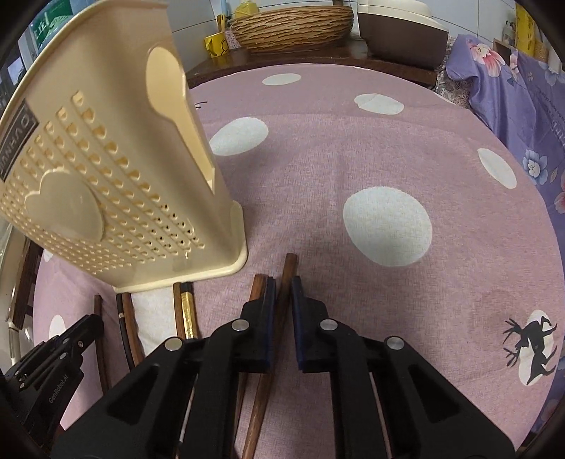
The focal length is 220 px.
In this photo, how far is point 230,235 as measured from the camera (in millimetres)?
129

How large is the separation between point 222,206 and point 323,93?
25.0 centimetres

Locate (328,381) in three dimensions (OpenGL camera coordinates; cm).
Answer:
(2.5, -8.5, -9.6)

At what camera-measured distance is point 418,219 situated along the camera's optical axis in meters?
0.140

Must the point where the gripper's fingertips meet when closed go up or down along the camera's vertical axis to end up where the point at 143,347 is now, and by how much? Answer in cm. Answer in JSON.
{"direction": "down", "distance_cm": 5.1}

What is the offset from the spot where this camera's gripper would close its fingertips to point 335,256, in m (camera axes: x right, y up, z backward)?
(0.033, 0.018, -0.007)

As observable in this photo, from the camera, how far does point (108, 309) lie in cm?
13.7

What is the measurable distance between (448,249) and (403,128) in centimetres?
15.1

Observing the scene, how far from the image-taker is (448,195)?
0.146 meters

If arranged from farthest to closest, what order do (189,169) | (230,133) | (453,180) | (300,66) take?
(300,66) → (230,133) → (453,180) → (189,169)

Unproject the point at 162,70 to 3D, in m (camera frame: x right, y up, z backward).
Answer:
(-0.059, 0.078, -0.073)

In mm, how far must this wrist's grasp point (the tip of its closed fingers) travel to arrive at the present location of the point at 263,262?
24

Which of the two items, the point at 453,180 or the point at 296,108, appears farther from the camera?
the point at 296,108

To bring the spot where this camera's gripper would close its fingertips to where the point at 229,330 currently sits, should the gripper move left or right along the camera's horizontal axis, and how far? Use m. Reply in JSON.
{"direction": "left", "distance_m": 0.021}

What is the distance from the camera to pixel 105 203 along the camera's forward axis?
6.9 centimetres

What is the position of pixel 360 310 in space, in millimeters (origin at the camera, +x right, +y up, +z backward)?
(45, -48, -116)

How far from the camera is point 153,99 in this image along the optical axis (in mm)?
85

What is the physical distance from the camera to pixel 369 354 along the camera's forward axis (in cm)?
6.3

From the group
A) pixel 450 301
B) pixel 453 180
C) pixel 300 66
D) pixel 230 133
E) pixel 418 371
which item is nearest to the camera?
pixel 418 371

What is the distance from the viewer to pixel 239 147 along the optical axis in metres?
0.217

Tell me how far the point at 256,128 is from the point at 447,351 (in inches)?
10.87

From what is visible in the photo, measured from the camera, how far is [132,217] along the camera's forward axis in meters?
0.082

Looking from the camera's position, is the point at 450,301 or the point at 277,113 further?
the point at 277,113

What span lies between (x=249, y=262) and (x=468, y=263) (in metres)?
0.160

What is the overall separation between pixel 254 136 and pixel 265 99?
104 millimetres

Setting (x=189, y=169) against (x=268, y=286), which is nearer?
(x=189, y=169)

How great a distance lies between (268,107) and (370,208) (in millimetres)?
205
